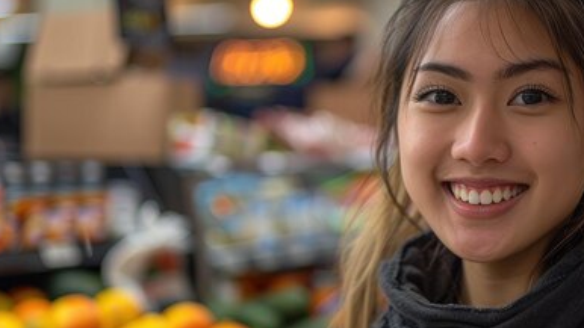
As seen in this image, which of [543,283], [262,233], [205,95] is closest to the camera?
[543,283]

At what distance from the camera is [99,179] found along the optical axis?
13.5 ft

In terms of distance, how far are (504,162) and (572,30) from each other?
0.21m

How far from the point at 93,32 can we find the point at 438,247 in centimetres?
290

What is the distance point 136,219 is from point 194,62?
1295 cm

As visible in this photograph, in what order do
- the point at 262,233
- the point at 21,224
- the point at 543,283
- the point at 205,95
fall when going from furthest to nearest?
1. the point at 205,95
2. the point at 262,233
3. the point at 21,224
4. the point at 543,283

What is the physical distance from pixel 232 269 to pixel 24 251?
1049mm

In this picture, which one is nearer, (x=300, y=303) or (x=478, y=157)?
(x=478, y=157)

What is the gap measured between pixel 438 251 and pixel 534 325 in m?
0.37

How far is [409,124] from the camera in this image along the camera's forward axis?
1563mm

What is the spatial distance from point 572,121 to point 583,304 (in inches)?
10.0

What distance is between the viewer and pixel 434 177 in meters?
1.53

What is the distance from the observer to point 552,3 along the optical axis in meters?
1.47

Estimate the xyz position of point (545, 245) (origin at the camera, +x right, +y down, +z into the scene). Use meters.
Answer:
(0.38, 0.12, 1.55)

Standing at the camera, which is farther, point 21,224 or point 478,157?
point 21,224

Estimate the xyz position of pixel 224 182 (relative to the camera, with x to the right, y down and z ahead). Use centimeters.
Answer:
(-31, 8, 490)

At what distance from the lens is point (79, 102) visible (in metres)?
4.42

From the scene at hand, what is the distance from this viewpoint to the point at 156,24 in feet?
13.8

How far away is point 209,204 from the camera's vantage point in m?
4.67

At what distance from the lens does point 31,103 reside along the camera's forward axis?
4.55 metres

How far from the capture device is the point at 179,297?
163 inches

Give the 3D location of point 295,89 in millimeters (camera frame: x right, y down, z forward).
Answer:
(59, -1137, 16091)

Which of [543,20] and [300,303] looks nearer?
[543,20]
